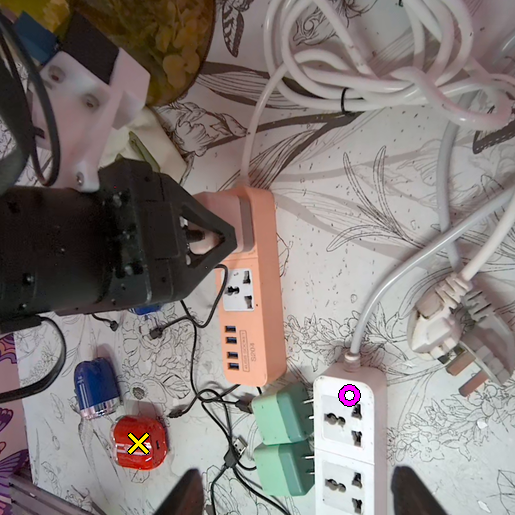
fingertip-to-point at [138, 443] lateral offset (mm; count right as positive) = -182
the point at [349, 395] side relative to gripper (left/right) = right
